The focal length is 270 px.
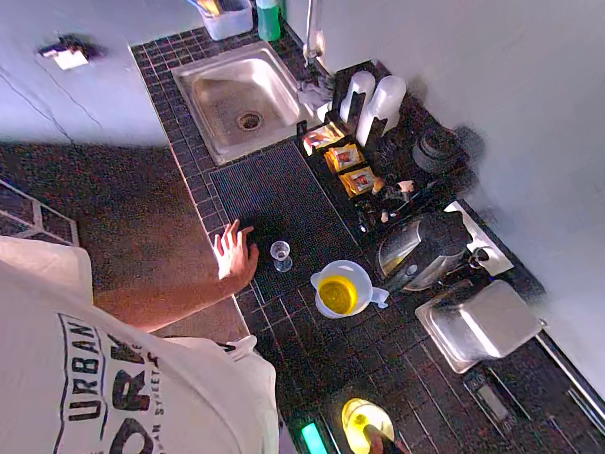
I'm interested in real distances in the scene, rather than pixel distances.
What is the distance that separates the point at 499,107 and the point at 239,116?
86.3cm

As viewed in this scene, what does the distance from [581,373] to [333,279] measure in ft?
1.97

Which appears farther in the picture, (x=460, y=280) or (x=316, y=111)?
(x=316, y=111)

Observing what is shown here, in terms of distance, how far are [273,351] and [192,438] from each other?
364 millimetres

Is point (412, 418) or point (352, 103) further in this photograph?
point (352, 103)

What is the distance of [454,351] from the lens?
60.9cm

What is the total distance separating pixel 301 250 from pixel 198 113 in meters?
0.63

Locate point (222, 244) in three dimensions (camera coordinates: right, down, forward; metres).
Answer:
(-0.211, 0.047, 0.702)

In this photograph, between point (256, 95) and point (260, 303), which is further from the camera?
point (256, 95)

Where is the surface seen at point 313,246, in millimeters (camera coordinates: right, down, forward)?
(30, 52, 720)

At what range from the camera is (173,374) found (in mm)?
295

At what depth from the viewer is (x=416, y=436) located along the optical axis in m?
0.56

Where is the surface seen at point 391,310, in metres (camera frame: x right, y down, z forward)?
(0.219, 0.205, 0.662)

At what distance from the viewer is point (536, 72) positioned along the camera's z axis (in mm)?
516

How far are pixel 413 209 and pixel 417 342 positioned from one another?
1.054 ft

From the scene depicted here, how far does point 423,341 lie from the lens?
64.8 cm

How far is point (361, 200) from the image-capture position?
0.70m

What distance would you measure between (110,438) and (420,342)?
63.1 centimetres

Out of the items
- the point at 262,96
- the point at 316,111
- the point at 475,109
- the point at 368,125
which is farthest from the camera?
the point at 262,96

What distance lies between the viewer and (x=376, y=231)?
675 millimetres

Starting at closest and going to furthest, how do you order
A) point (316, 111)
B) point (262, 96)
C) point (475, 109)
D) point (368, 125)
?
point (475, 109) < point (368, 125) < point (316, 111) < point (262, 96)

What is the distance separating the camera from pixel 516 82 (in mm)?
533

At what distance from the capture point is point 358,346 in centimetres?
64.0
